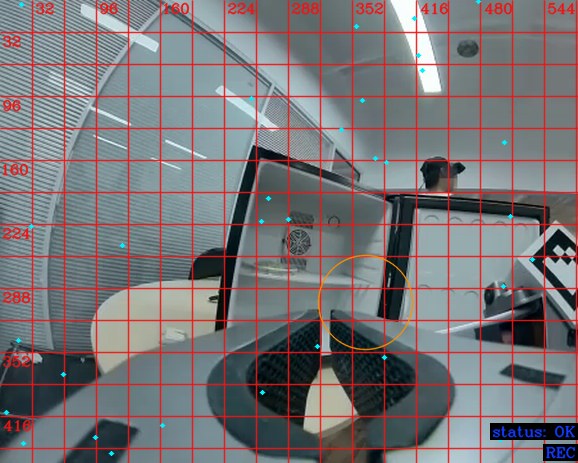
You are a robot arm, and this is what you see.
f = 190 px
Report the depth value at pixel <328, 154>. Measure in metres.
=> 2.22 m.
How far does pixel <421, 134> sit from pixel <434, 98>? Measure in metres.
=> 0.62 m.
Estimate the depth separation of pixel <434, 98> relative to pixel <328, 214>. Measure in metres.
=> 1.30 m.
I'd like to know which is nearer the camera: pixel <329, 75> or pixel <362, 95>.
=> Pixel <329, 75>.
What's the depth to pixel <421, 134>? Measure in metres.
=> 2.27 m.
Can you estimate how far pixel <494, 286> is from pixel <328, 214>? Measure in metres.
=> 0.55 m.
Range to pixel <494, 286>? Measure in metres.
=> 0.12 m.
